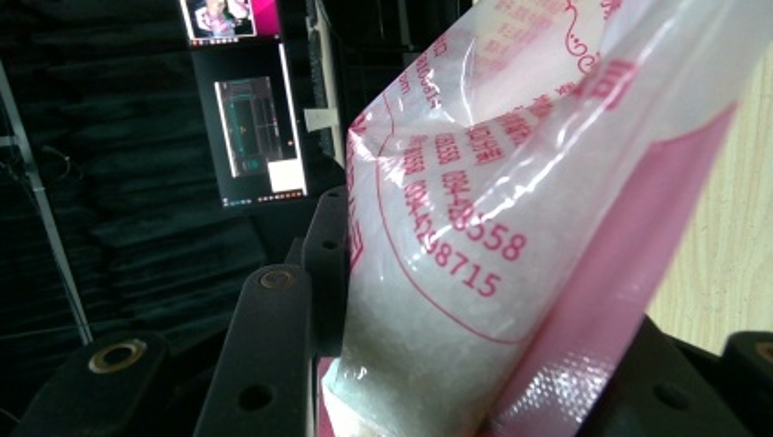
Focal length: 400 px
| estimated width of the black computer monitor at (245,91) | 40.3 cm. |
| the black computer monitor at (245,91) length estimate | 70.3 cm. |
